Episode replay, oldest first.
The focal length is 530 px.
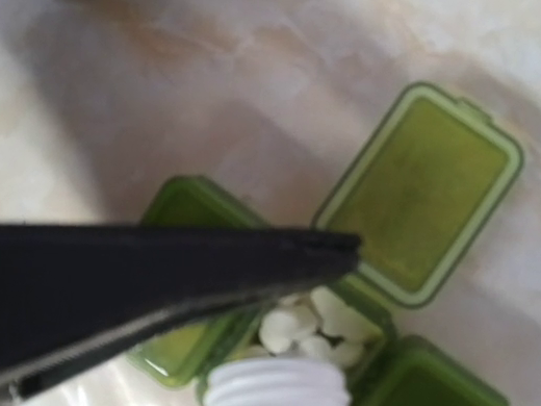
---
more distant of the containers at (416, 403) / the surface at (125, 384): the surface at (125, 384)
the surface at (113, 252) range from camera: 0.062 m
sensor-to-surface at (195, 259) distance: 0.068 m
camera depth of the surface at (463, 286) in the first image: 0.118 m
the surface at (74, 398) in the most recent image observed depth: 0.139 m
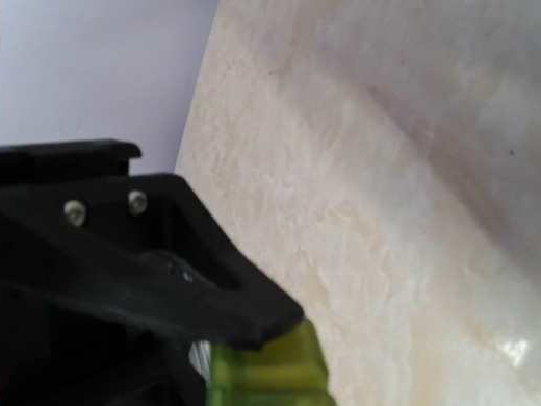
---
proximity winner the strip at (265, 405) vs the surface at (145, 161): the strip at (265, 405)
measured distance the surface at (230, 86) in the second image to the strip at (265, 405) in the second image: 0.464 m
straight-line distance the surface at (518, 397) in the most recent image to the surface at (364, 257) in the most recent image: 0.114 m
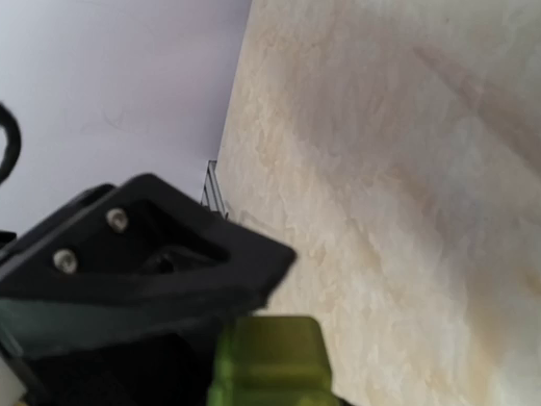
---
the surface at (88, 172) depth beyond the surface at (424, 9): 0.497 m
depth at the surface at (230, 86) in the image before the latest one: 0.527 m
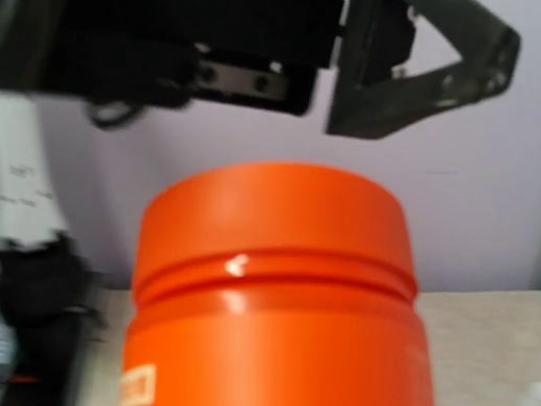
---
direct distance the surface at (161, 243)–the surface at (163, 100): 0.095 m
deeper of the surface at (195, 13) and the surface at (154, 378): the surface at (195, 13)
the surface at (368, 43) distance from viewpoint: 0.159 m
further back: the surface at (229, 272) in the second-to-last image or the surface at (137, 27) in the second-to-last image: the surface at (137, 27) in the second-to-last image
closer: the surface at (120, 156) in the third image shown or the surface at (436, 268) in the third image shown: the surface at (436, 268) in the third image shown
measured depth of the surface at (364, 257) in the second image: 0.263 m
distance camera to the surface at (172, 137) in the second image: 0.751 m
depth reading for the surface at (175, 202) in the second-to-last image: 0.145 m
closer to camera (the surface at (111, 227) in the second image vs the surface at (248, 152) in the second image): the surface at (111, 227) in the second image
